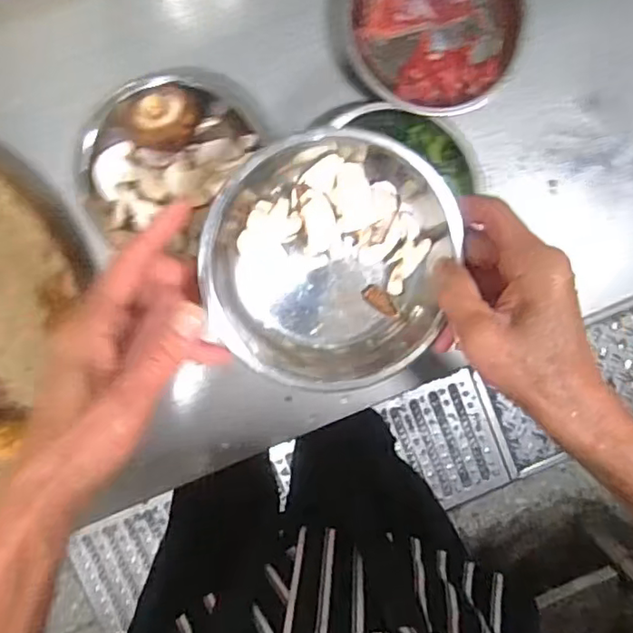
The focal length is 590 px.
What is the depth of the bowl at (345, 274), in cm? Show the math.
Opposite edges: (196, 257), (464, 257)
Physical size: about 15.9 cm
Size in the image = 464 - 196 = 268 px
Distance from the camera = focal length * physical size / size in the image = 590 * 15.9 / 268 = 35.0 cm
